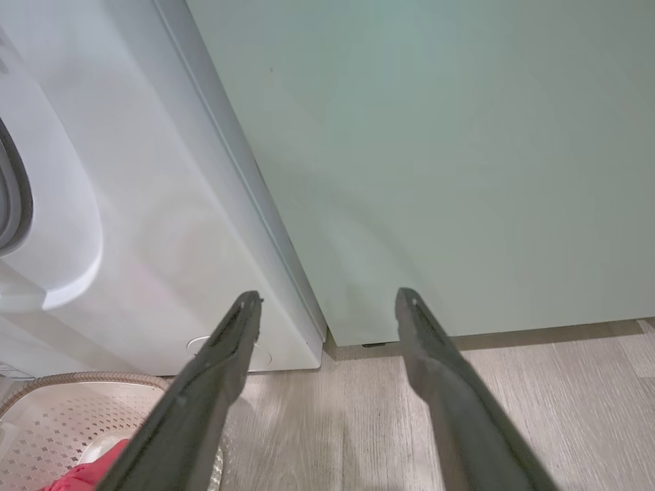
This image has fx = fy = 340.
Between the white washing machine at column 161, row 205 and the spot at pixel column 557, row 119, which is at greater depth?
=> the white washing machine at column 161, row 205
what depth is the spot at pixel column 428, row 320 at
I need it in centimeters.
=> 8.5 centimetres
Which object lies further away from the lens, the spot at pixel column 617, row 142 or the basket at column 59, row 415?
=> the basket at column 59, row 415
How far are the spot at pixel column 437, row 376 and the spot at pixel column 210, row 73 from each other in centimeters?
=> 20.0 centimetres
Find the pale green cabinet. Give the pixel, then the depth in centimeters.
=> column 469, row 136, 21.0 centimetres
